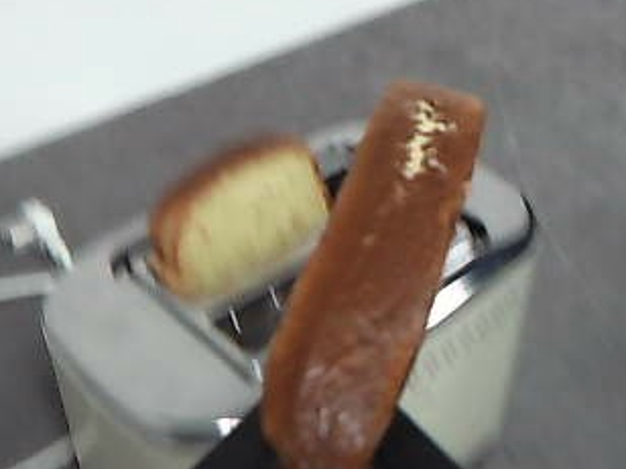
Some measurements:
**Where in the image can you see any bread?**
(360,354)

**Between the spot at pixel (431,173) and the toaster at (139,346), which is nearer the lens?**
the spot at pixel (431,173)

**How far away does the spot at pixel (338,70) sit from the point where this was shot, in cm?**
99.4 cm

